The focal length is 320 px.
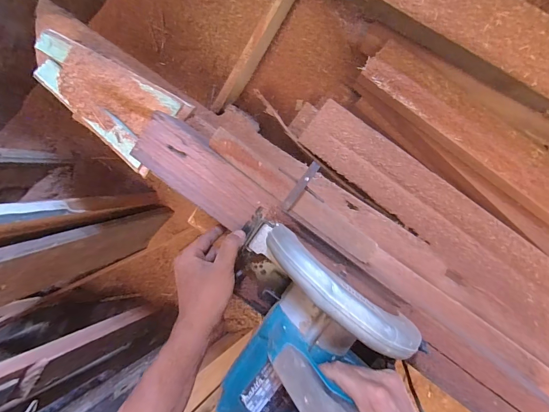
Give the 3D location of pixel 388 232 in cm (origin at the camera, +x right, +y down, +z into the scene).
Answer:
(21.7, 4.8, 59.1)

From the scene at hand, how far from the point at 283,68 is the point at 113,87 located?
16.58 inches

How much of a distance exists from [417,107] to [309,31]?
331mm

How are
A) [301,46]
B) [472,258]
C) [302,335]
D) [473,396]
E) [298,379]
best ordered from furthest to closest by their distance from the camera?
[301,46] → [472,258] → [473,396] → [302,335] → [298,379]

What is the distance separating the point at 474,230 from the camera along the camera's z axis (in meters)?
0.592

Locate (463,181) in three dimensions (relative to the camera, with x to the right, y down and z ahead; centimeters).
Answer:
(42.1, -5.4, 66.9)

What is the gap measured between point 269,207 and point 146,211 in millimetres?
644

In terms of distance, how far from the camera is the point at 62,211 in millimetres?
740

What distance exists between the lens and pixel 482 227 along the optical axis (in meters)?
0.585

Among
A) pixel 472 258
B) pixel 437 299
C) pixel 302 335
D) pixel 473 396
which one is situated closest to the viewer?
pixel 302 335

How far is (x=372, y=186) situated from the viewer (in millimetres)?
615

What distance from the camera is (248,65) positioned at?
0.690m

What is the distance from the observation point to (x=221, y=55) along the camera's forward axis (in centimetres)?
94.6

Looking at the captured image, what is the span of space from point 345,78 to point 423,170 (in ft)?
1.137

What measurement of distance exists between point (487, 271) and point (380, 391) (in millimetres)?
442

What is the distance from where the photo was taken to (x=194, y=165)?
44.2 centimetres

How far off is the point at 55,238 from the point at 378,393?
0.686 metres

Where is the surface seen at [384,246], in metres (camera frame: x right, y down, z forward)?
(0.206, 0.073, 0.580)

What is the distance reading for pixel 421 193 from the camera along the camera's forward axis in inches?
23.60

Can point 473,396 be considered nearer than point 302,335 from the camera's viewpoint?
No

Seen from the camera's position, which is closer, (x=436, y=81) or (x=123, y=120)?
(x=123, y=120)

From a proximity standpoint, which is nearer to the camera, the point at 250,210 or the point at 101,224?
the point at 250,210

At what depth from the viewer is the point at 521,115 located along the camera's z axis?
1.983ft
